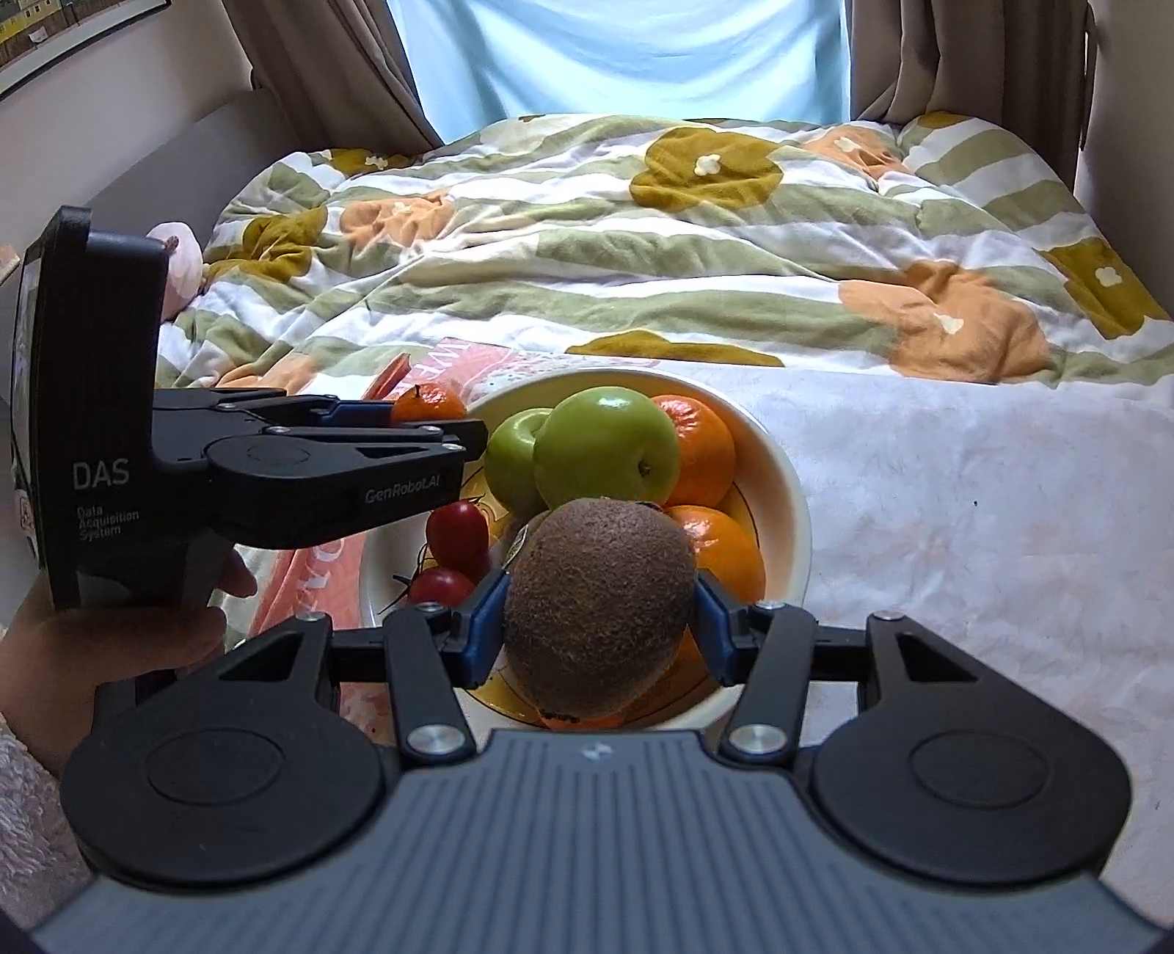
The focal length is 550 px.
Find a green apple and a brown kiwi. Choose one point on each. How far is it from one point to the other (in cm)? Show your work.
Green apple: at (605, 442), depth ≈ 18.8 cm
Brown kiwi: at (601, 588), depth ≈ 11.4 cm
Offset across the image ≈ 3.2 cm
Depth offset = 18.8 - 11.4 = 7.4 cm
Straight-line distance = √(offset across the image² + depth offset²) = √(3.2² + 7.4²) = 8.1 cm
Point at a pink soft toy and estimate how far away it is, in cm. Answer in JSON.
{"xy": [185, 266], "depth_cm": 75.6}
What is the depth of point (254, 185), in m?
0.988
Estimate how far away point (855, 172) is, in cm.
72.3
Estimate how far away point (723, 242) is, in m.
0.705
